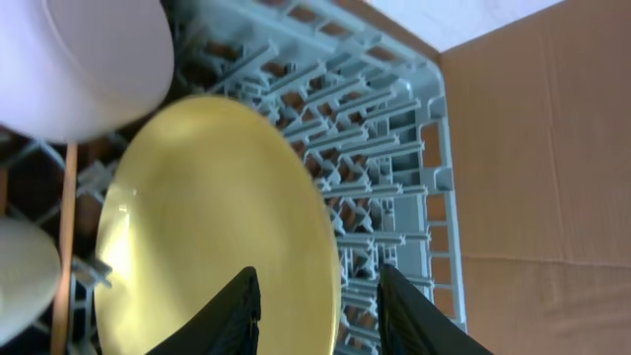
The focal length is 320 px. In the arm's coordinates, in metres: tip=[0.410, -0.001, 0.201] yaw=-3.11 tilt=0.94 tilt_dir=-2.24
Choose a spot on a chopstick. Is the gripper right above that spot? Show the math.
Chopstick: at (67, 247)
Where the gripper would land: (168, 271)
Gap right in the image ≈ -0.048 m
Gap up in the image ≈ 0.015 m
Image right, in the arm's axes = (cos(yaw), sin(yaw)) = (cos(-3.11), sin(-3.11)) = (-1.000, -0.032)
Image up, in the arm's axes = (-sin(yaw), cos(yaw)) = (0.032, -1.000)
Move = gap right × image right + gap up × image up = -0.048 × (-1.000, -0.032) + 0.015 × (0.032, -1.000) = (0.048, -0.013) m
Goal = tip + move = (0.410, -0.001) + (0.048, -0.013) = (0.458, -0.014) m
Length of the move = √(0.048² + (-0.013)²) = 0.050 m
Lined up (within 0.02 m)? 0.050 ≥ 0.02, so no
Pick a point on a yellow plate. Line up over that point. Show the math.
Yellow plate: at (197, 217)
Where the gripper would land: (168, 271)
Gap right in the image ≈ 0.006 m
Gap up in the image ≈ 0.032 m
Image right, in the arm's axes = (cos(yaw), sin(yaw)) = (cos(-3.11), sin(-3.11)) = (-1.000, -0.032)
Image up, in the arm's axes = (-sin(yaw), cos(yaw)) = (0.032, -1.000)
Move = gap right × image right + gap up × image up = 0.006 × (-1.000, -0.032) + 0.032 × (0.032, -1.000) = (-0.005, -0.032) m
Goal = tip + move = (0.410, -0.001) + (-0.005, -0.032) = (0.405, -0.033) m
Length of the move = √((-0.005)² + (-0.032)²) = 0.032 m
Lined up to begin with (within 0.02 m)? 0.032 ≥ 0.02, so no
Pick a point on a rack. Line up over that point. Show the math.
Rack: at (394, 138)
Where the gripper would land: (168, 271)
Gap right in the image ≈ 0.252 m
Gap up in the image ≈ 0.149 m
Image right, in the arm's axes = (cos(yaw), sin(yaw)) = (cos(-3.11), sin(-3.11)) = (-1.000, -0.032)
Image up, in the arm's axes = (-sin(yaw), cos(yaw)) = (0.032, -1.000)
Move = gap right × image right + gap up × image up = 0.252 × (-1.000, -0.032) + 0.149 × (0.032, -1.000) = (-0.247, -0.157) m
Goal = tip + move = (0.410, -0.001) + (-0.247, -0.157) = (0.163, -0.158) m
Length of the move = √((-0.247)² + (-0.157)²) = 0.293 m
Lined up to begin with (within 0.02 m)? 0.293 ≥ 0.02, so no
